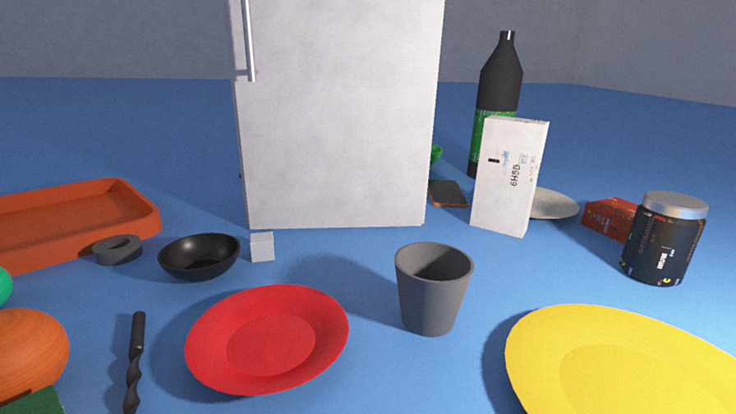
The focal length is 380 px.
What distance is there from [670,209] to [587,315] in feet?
0.57

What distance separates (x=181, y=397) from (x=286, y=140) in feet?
1.15

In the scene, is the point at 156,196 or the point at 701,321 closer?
the point at 701,321

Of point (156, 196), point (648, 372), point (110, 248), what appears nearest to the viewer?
point (648, 372)

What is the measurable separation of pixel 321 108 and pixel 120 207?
0.41 m

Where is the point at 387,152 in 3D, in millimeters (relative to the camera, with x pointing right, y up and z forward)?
(29, 83, 578)

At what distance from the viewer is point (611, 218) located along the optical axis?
2.000 ft

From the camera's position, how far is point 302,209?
60.1 centimetres

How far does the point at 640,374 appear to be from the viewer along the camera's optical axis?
35.1 centimetres

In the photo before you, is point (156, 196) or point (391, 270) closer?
point (391, 270)

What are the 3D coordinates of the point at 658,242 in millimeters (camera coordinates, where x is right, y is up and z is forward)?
(357, -44, 469)

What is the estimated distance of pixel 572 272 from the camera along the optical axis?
51.8cm

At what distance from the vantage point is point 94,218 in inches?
24.59

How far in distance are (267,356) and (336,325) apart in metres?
0.07

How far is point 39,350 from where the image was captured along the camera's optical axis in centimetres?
29.3

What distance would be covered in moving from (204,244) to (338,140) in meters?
0.24

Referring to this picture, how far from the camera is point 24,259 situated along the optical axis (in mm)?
477

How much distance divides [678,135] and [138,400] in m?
1.77

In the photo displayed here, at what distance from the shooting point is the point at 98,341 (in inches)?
14.84

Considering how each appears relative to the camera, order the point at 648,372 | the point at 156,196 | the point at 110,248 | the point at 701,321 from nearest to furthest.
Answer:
the point at 648,372 < the point at 701,321 < the point at 110,248 < the point at 156,196

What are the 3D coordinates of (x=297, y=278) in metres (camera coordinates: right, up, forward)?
(-0.090, -0.092, 0.486)

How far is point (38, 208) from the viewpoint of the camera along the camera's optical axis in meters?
0.66
